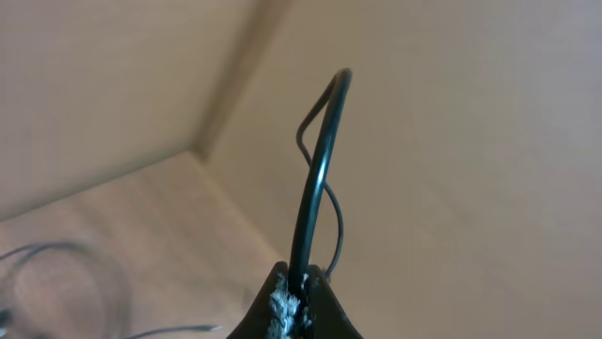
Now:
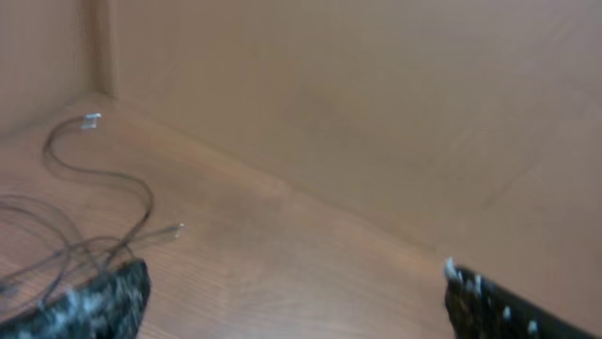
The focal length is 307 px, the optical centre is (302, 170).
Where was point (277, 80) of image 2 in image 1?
[353, 218]
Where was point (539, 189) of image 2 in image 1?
out of view
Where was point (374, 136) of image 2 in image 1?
[429, 310]
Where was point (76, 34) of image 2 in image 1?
[192, 103]
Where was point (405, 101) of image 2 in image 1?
[475, 299]
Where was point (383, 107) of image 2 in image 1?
[449, 292]
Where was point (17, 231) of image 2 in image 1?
[73, 282]
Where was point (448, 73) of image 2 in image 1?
[533, 300]
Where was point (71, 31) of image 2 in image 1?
[189, 101]
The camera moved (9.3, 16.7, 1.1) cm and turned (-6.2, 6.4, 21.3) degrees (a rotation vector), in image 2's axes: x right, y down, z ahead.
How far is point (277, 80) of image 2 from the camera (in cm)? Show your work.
Match in image 1: (353, 218)
Lens distortion: small
Corrected for the turn = (353, 218) rotated by (6.2, -6.4, -21.3) degrees = (326, 170)
Shift in y = 170 - 80 = 90 px
Pixels from centre = 170 - 170 = 0 px
Depth = (focal length * move down - pixels from centre * move ahead) / shift = (307 * 16.7 - 0 * 1.1) / 90 = (5126.9 - 0) / 90 = 5126.9 / 90 = 57.0 cm
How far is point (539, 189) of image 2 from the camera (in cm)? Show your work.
Match in image 1: out of view, so can't triangulate
Estimated depth: about 55.6 cm
